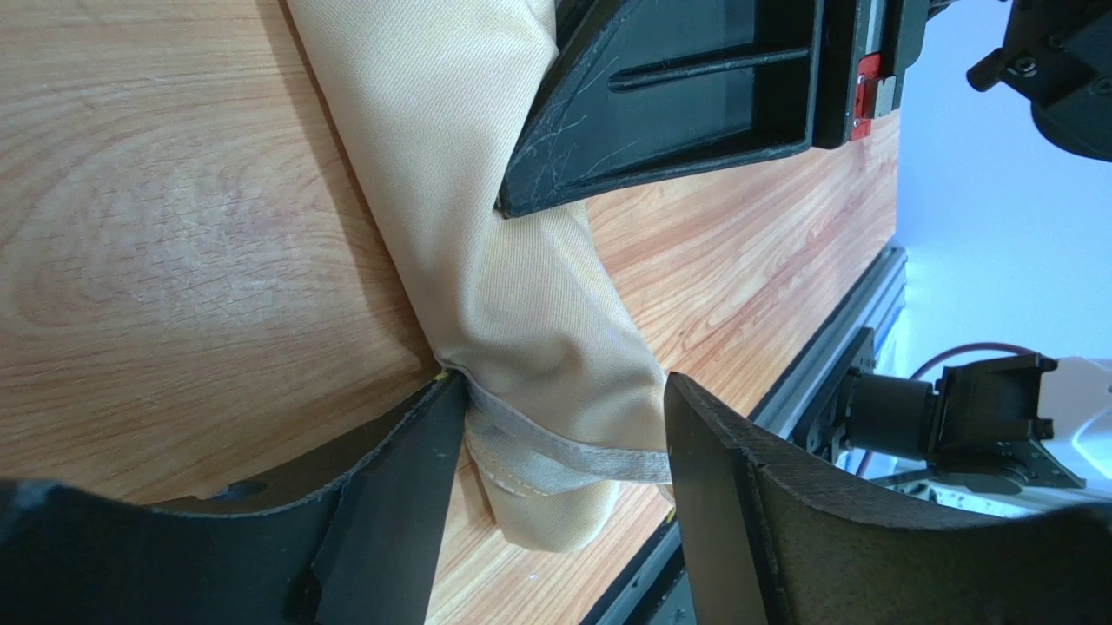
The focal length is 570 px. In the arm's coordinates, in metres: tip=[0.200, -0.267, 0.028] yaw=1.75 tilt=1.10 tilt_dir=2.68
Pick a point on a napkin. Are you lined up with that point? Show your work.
Napkin: at (510, 274)
Going straight down, the gripper lands at: (561, 389)
Gap right in the image ≈ -0.019 m
Gap up in the image ≈ 0.030 m
Image right, in the arm's axes = (cos(yaw), sin(yaw)) = (cos(1.75), sin(1.75)) = (-0.178, 0.984)
Image up, in the arm's axes = (-sin(yaw), cos(yaw)) = (-0.984, -0.178)
Move = gap right * image right + gap up * image up = -0.019 * (-0.178, 0.984) + 0.030 * (-0.984, -0.178) = (-0.026, -0.024) m
New position = tip + move = (0.200, -0.267) + (-0.026, -0.024) = (0.174, -0.291) m
Distance to move = sqrt((-0.026)^2 + (-0.024)^2) = 0.035 m
Lined up (within 0.02 m)? 0.035 >= 0.02, so no
